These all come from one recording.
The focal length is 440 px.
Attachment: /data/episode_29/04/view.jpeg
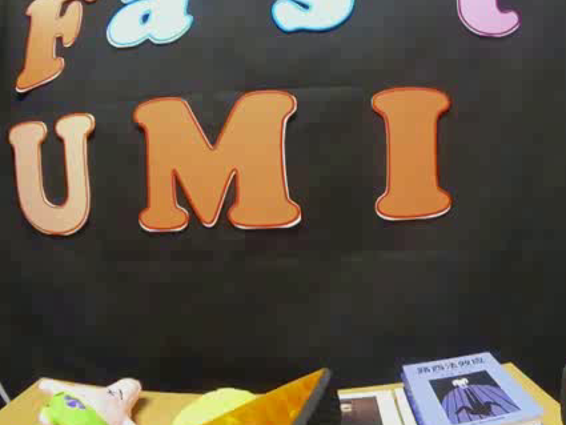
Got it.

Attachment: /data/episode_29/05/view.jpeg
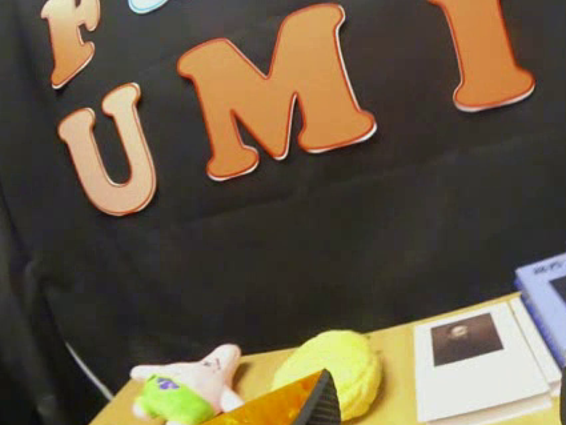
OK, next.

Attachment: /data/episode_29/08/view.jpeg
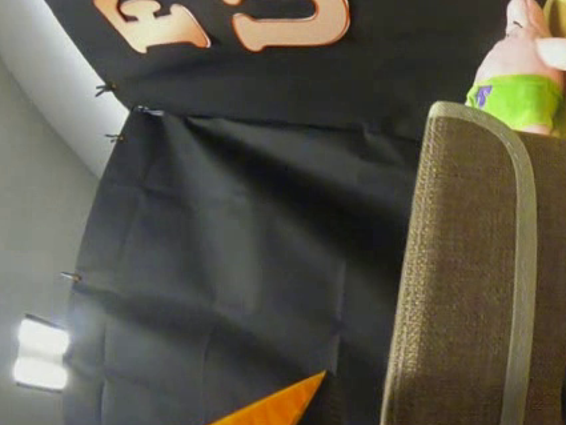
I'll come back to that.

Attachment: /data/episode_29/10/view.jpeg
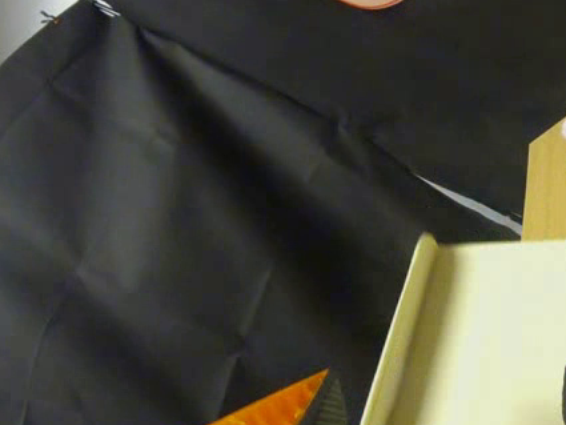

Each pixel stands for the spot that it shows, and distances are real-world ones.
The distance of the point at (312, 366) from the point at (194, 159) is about 0.524 meters.
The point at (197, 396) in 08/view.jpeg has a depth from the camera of 1.083 meters.
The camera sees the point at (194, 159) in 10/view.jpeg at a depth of 0.914 meters.
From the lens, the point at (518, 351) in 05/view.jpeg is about 0.471 meters away.
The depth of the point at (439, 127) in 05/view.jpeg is 0.756 meters.
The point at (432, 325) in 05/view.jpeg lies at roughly 0.634 meters from the camera.
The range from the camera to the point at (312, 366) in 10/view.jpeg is 0.767 meters.
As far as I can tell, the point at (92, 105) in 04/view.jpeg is 0.940 meters from the camera.
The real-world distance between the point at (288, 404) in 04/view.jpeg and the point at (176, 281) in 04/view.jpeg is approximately 0.847 meters.
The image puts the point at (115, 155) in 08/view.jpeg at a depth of 1.503 meters.
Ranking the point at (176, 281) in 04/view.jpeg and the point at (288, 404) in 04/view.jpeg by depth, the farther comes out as the point at (176, 281) in 04/view.jpeg.
